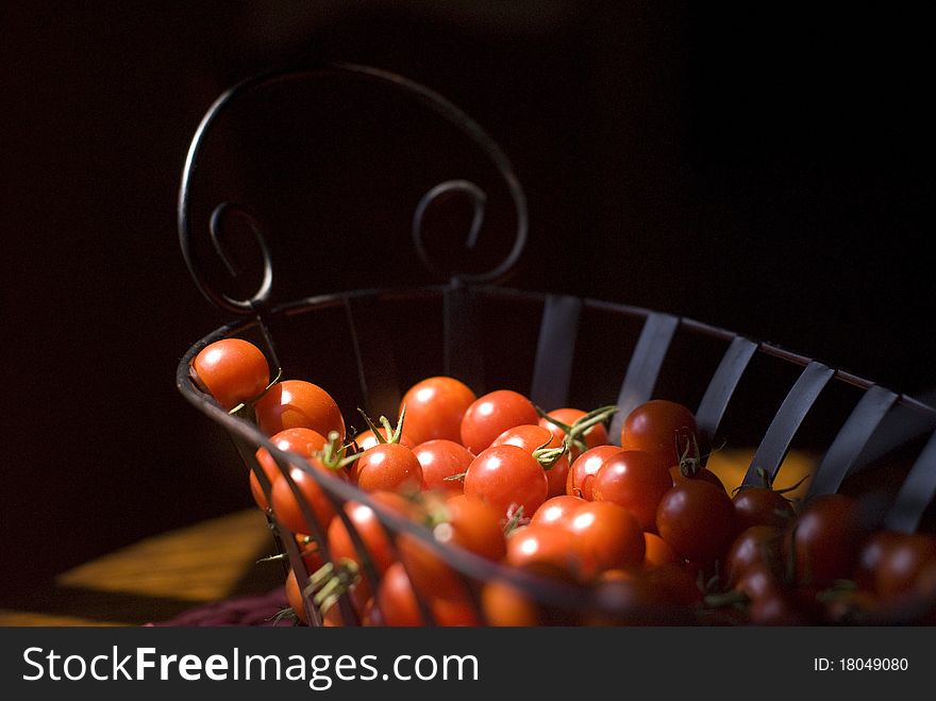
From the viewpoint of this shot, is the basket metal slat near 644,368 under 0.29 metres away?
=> no
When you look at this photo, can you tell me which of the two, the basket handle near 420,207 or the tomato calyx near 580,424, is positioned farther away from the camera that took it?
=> the basket handle
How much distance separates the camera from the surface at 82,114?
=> about 0.604 metres
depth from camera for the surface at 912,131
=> about 0.649 metres
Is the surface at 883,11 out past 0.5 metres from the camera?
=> yes
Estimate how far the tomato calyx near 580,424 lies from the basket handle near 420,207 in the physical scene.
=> about 0.121 metres
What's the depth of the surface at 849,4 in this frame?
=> about 0.639 metres
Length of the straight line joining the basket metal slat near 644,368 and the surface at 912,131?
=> about 0.290 metres
